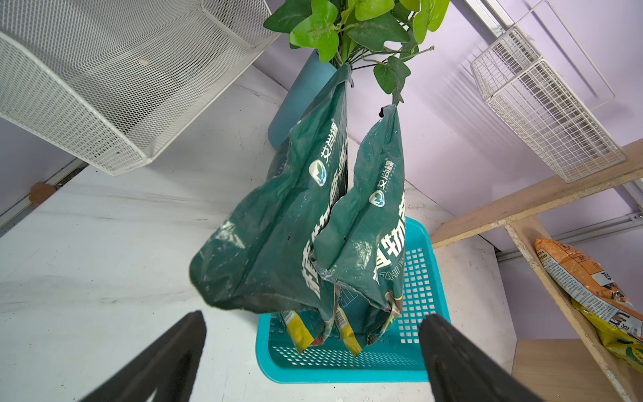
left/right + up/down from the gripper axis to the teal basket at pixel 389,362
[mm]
It's 108 millimeters right and 267 millimeters down.
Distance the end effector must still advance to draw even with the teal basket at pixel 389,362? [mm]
Around 133 millimeters forward.
